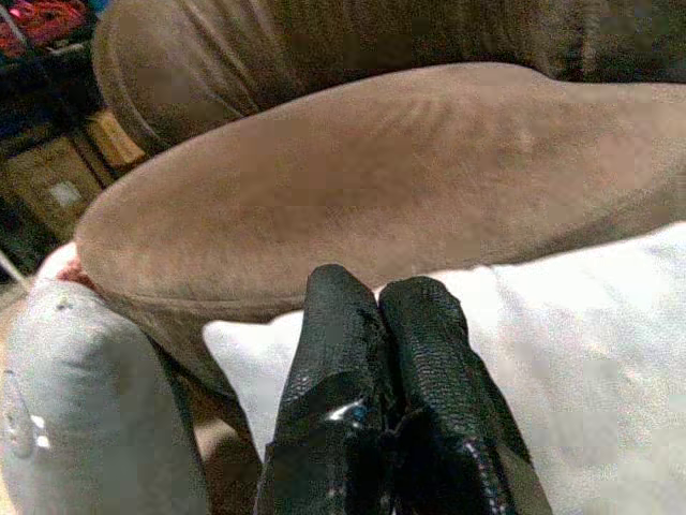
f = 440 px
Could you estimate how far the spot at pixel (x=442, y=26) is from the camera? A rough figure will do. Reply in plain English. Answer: That's 0.64 m.
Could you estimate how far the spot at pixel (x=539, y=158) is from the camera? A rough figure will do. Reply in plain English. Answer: That's 0.32 m.
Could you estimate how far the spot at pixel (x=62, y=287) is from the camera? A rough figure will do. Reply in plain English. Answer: That's 0.52 m.
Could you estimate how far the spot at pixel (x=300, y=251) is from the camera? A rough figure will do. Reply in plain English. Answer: That's 0.32 m.
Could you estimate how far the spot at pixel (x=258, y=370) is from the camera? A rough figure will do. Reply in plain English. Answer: That's 0.26 m.
